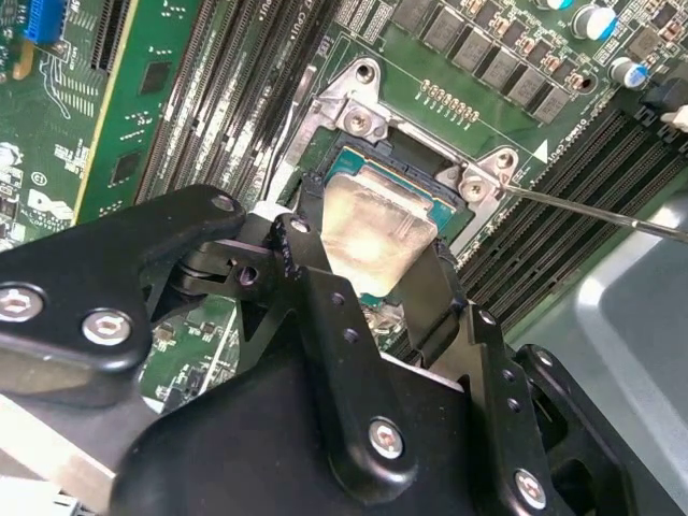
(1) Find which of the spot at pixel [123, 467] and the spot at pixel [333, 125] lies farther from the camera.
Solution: the spot at pixel [333, 125]
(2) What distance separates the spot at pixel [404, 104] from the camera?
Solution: 5.3 inches
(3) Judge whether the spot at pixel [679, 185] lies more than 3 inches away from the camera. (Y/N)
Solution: Y
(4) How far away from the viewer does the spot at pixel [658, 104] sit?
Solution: 4.7 inches
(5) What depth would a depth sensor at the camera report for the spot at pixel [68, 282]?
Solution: 2.5 inches
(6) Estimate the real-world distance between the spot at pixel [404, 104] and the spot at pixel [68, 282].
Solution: 4.2 inches
